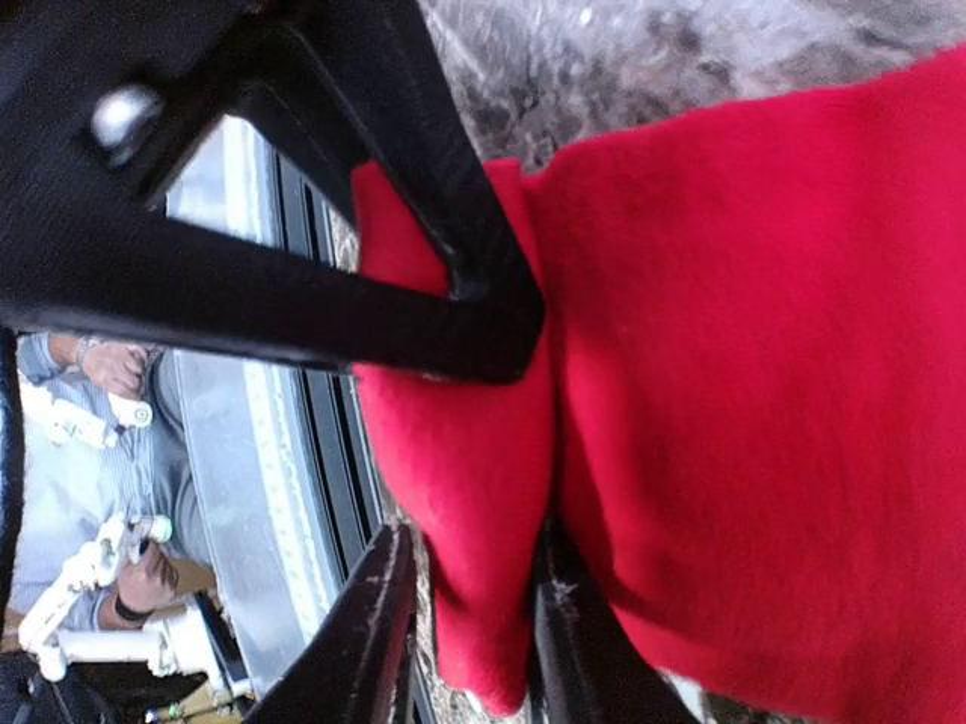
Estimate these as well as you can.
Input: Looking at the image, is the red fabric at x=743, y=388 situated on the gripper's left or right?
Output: Easy: right.
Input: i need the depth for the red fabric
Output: Close to 55 millimeters.
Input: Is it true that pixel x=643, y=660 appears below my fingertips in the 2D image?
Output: Yes.
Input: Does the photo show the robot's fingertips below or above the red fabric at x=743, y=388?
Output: The robot's fingertips appear below the red fabric at x=743, y=388 in the photo.
